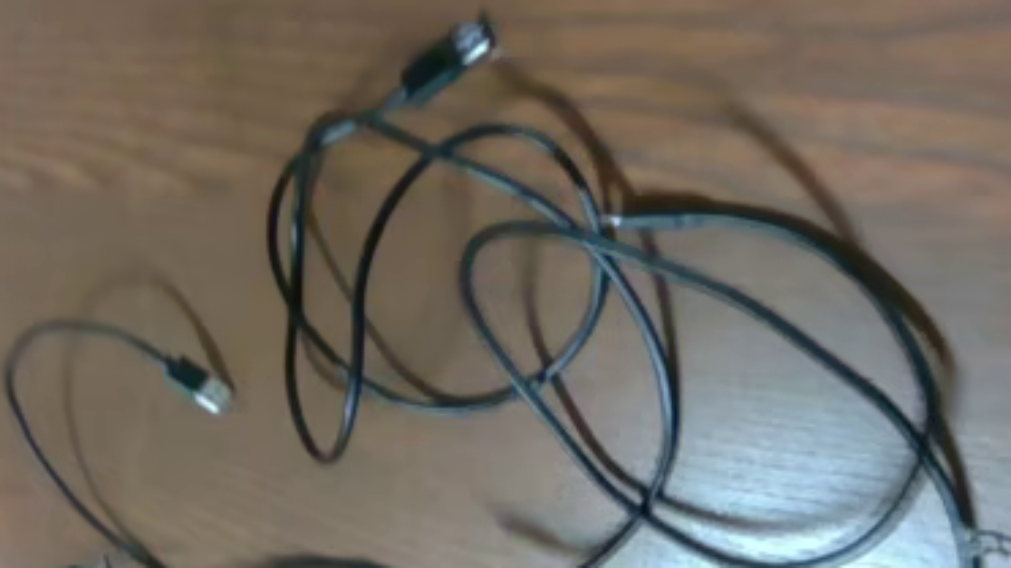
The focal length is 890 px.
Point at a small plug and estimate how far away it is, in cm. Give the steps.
Position in the image: (194, 379)
Endpoints: (168, 360), (227, 404)
Size in pixels = √((227 - 168)² + (404 - 360)²) = 74 px
True size ≈ 3.3 cm
Distance = focal length × true size / size in pixels = 890 × 3.3 / 74 = 39.7 cm
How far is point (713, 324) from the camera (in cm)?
29.4
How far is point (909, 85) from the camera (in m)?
0.256
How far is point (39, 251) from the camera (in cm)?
48.7
